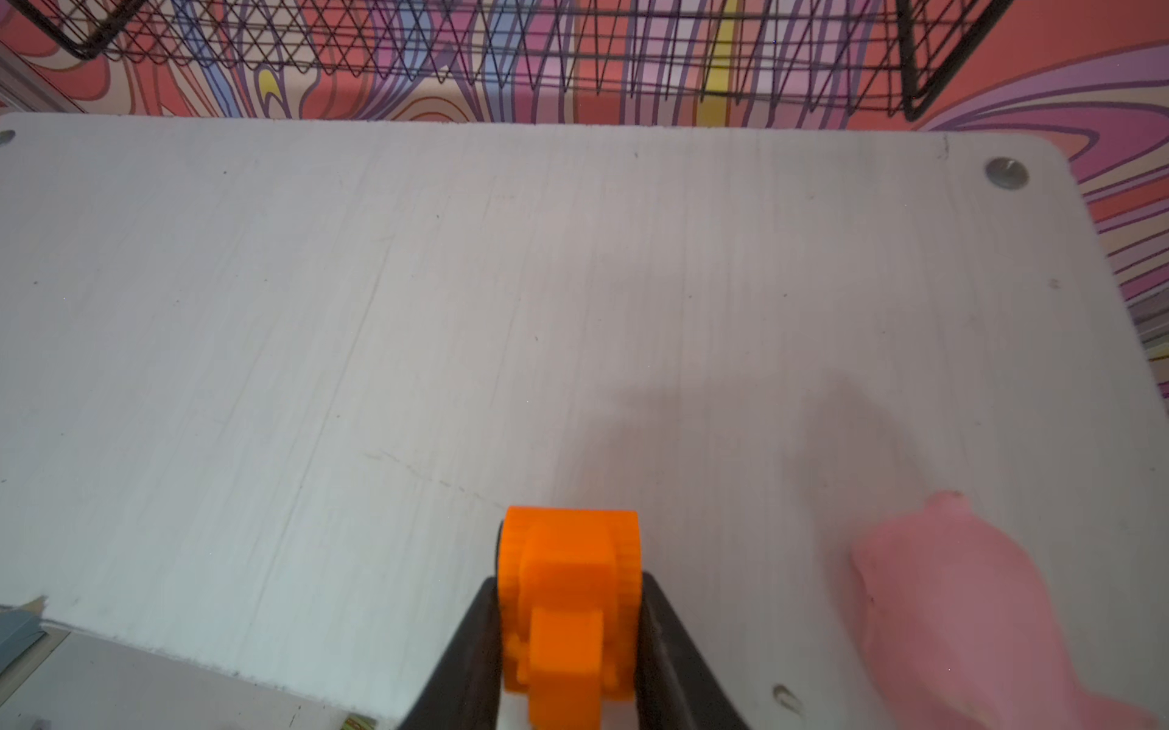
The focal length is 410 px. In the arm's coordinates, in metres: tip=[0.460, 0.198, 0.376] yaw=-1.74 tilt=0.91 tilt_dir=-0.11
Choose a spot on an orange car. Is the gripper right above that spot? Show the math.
Orange car: at (570, 543)
Spot straight below the gripper: (566, 597)
Gap right in the picture ≈ 0.002 m
Gap up in the picture ≈ 0.010 m
Picture right, in the arm's axes = (cos(yaw), sin(yaw)) = (cos(-1.74), sin(-1.74)) = (-0.168, -0.986)
Picture up, in the arm's axes = (-sin(yaw), cos(yaw)) = (0.986, -0.168)
Move = gap right × picture right + gap up × picture up = 0.002 × (-0.168, -0.986) + 0.010 × (0.986, -0.168) = (0.010, -0.004) m
New position = tip + move = (0.460, 0.198) + (0.010, -0.004) = (0.470, 0.194) m
Length of the move = √(0.010² + (-0.004)²) = 0.011 m
Lined up (within 0.02 m)? 0.011 < 0.02, so yes
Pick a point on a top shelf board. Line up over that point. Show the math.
Top shelf board: at (379, 285)
Spot straight below the gripper: (566, 597)
Gap right in the picture ≈ -0.075 m
Gap up in the picture ≈ 0.098 m
Picture right, in the arm's axes = (cos(yaw), sin(yaw)) = (cos(-1.74), sin(-1.74)) = (-0.168, -0.986)
Picture up, in the arm's axes = (-sin(yaw), cos(yaw)) = (0.986, -0.168)
Move = gap right × picture right + gap up × picture up = -0.075 × (-0.168, -0.986) + 0.098 × (0.986, -0.168) = (0.109, 0.057) m
New position = tip + move = (0.460, 0.198) + (0.109, 0.057) = (0.569, 0.255) m
Length of the move = √(0.109² + 0.057²) = 0.123 m
Lined up before moving (within 0.02 m)? 0.123 ≥ 0.02, so no
